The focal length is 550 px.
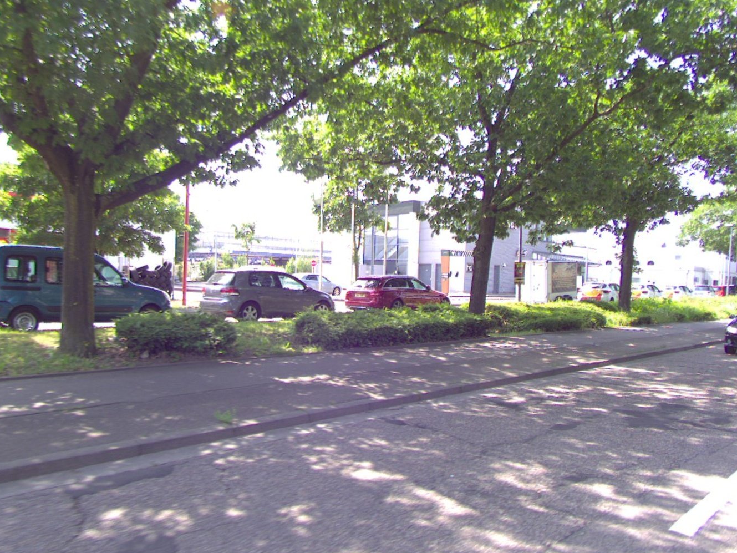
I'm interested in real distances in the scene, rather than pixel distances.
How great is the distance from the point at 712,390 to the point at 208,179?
9016mm

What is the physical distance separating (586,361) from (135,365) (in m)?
8.69

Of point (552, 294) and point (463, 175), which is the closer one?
point (463, 175)

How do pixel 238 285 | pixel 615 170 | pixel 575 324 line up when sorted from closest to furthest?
pixel 238 285 → pixel 615 170 → pixel 575 324

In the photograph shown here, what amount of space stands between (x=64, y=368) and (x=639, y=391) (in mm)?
8513

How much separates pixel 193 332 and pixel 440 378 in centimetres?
402

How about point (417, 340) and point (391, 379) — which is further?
point (417, 340)

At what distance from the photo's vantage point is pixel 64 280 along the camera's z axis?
8.25 m

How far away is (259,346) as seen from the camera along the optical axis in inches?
393

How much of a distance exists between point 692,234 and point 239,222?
144ft

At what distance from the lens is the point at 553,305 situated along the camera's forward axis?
22.1m

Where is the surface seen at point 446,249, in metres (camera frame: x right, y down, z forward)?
(5.60, -1.87, 41.67)

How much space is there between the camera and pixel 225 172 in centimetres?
999

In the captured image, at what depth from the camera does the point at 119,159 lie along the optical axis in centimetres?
822

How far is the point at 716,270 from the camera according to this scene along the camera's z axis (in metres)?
83.6

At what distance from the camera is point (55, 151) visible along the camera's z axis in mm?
8103

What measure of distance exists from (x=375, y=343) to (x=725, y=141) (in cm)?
2020

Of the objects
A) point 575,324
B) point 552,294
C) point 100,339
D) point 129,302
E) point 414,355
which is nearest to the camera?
point 100,339

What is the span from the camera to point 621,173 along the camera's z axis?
55.4 feet

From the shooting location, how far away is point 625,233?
2602cm

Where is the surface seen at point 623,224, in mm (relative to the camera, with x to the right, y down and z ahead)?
(11904, -2308, 27552)

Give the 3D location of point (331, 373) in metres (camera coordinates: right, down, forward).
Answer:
(-0.57, 1.41, 8.28)

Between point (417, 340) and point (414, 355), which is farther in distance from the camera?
point (417, 340)
